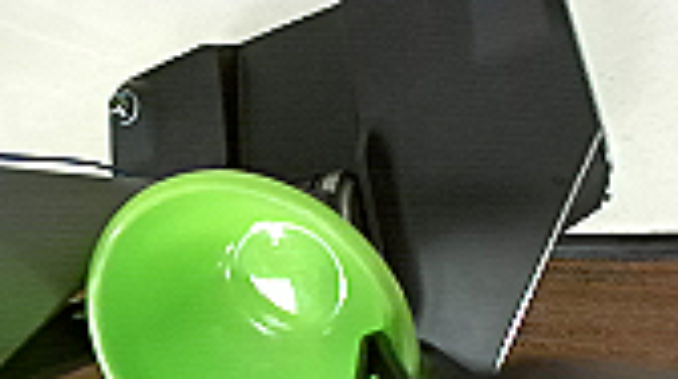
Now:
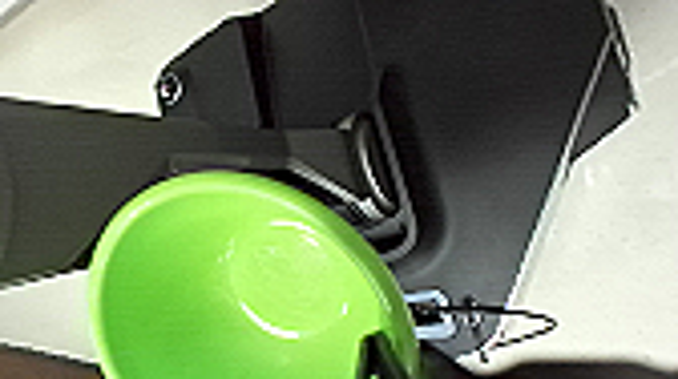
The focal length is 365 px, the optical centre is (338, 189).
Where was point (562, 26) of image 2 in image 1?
[554, 118]
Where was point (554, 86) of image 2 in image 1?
[543, 176]
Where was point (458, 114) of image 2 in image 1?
[445, 189]
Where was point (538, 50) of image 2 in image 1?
[529, 137]
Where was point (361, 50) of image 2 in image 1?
[347, 105]
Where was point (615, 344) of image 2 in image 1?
out of view
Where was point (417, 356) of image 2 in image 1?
on the gripper
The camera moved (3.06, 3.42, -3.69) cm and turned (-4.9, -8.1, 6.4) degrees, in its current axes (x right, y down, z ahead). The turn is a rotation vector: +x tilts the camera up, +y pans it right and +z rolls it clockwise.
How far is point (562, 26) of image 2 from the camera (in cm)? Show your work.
Same point in image 1: (554, 118)
Lens distortion: small
Without the rotation = (554, 118) rotated by (4.9, 8.1, -6.4) degrees = (625, 46)
Shift in x = 625 - 562 = 63 px
Pixels from centre = 625 - 338 = 287 px
Depth = (focal length · move right - pixels from centre · move ahead) / shift = (365 · 3.06 - 287 · (-3.69)) / 63 = (1116.9 - (-1059.03)) / 63 = 2175.93 / 63 = 34.5 cm
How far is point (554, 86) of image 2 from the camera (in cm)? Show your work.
Same point in image 1: (543, 176)
Lens distortion: small
Without the rotation = (543, 176) rotated by (4.9, 8.1, -6.4) degrees = (615, 113)
Shift in x = 615 - 554 = 61 px
Pixels from centre = 615 - 338 = 277 px
Depth = (focal length · move right - pixels from centre · move ahead) / shift = (365 · 3.06 - 277 · (-3.69)) / 61 = (1116.9 - (-1022.13)) / 61 = 2139.03 / 61 = 35.1 cm
